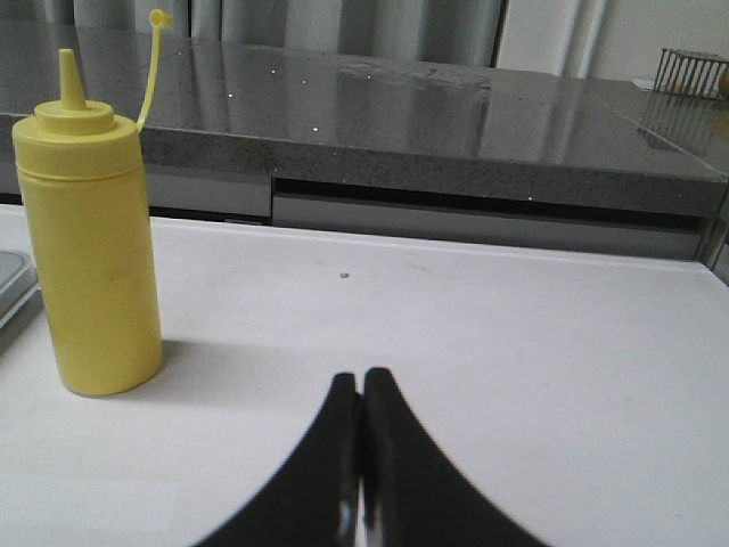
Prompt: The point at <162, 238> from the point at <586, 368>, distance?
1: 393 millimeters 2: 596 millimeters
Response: 1: 393 millimeters

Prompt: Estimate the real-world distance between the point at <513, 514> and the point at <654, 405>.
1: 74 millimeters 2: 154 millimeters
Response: 2: 154 millimeters

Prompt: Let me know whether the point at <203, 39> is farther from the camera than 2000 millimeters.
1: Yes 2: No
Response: 2: No

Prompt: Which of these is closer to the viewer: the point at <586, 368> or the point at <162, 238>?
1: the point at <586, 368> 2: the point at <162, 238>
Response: 1: the point at <586, 368>

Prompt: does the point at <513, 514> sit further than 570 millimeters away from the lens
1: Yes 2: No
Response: 2: No

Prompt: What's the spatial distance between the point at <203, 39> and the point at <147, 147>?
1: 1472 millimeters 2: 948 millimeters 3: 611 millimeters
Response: 3: 611 millimeters

